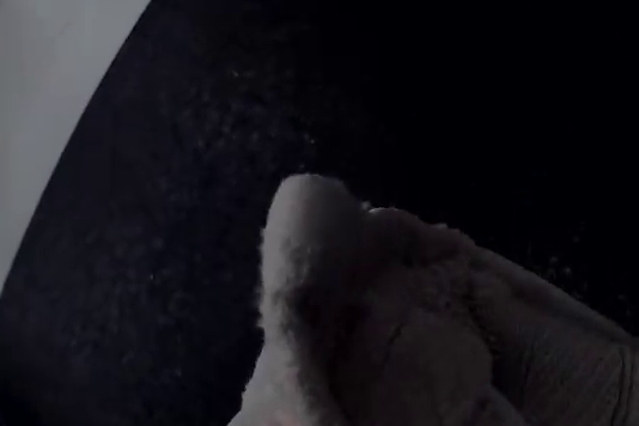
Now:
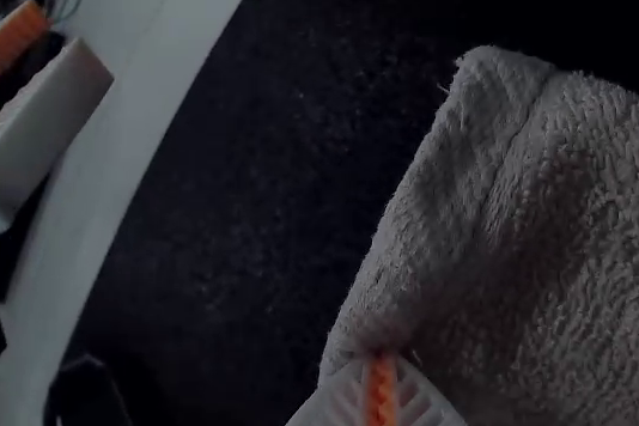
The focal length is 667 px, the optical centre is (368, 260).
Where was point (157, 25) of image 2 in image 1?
[39, 85]
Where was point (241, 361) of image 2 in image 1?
[106, 408]
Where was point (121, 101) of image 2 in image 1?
[7, 158]
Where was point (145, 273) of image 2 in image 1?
[27, 326]
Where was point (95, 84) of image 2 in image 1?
out of view
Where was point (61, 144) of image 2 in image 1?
out of view
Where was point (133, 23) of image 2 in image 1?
[19, 80]
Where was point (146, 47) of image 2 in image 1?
[29, 106]
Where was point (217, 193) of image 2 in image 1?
[82, 254]
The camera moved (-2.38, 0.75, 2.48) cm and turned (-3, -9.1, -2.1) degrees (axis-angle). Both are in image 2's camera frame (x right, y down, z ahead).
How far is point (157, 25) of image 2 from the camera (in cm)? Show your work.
Same point in image 1: (39, 85)
Lens distortion: too large to triangulate
Estimated depth ≈ 47.4 cm
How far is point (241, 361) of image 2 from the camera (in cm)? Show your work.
Same point in image 1: (106, 408)
Lens distortion: too large to triangulate
Estimated depth ≈ 26.7 cm
